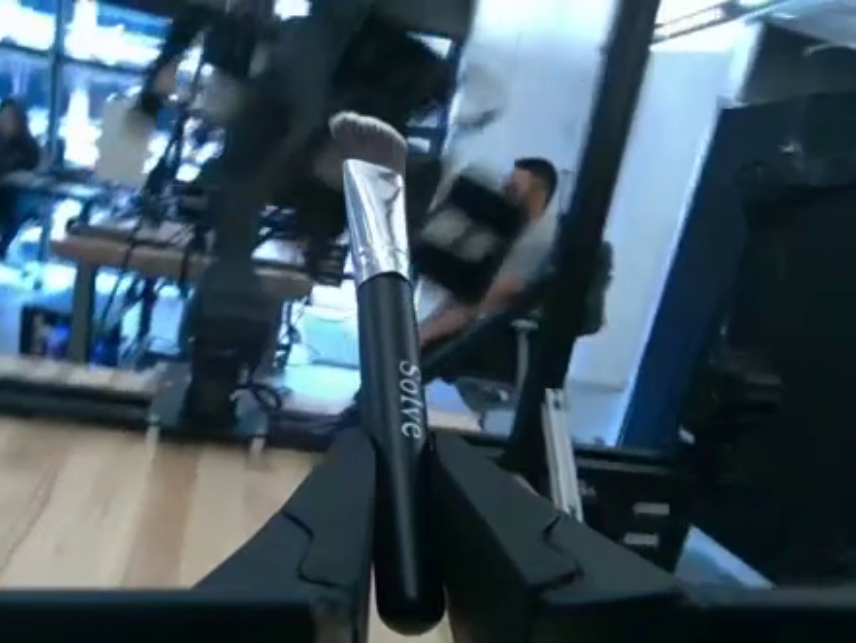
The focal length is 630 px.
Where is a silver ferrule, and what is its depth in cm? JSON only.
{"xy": [371, 181], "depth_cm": 13.8}
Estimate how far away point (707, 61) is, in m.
3.548
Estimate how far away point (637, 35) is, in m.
0.627
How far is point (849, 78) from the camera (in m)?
3.447
